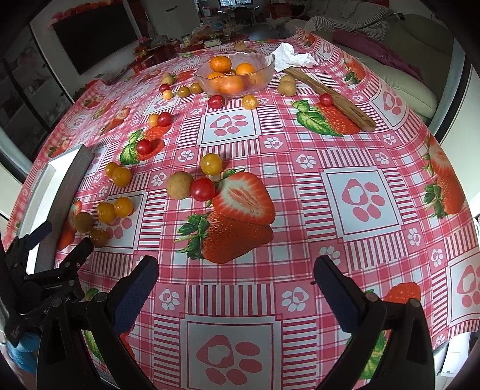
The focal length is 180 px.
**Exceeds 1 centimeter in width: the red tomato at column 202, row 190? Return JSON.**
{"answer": true}

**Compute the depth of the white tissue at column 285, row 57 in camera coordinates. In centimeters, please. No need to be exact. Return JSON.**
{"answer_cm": 26}

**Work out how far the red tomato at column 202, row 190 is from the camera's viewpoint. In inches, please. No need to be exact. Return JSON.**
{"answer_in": 6}

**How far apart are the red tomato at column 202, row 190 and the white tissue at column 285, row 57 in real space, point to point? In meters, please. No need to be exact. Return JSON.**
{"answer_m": 0.32}

